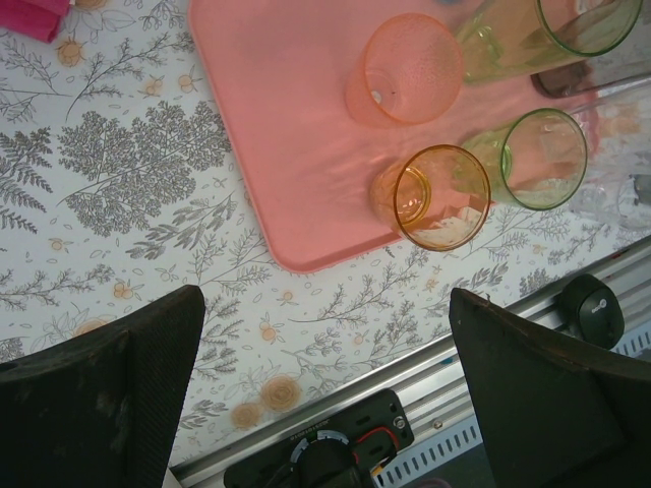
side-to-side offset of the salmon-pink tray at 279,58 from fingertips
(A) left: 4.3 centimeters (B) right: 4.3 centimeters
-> (A)
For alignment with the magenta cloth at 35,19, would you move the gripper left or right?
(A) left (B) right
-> (A)
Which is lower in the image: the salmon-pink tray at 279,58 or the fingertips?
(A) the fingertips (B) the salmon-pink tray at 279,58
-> (A)
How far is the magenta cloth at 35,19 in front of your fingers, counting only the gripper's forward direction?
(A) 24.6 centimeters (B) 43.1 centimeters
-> (A)
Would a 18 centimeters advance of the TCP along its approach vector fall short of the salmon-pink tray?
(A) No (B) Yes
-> (B)
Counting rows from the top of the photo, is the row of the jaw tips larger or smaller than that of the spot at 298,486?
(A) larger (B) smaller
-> (B)
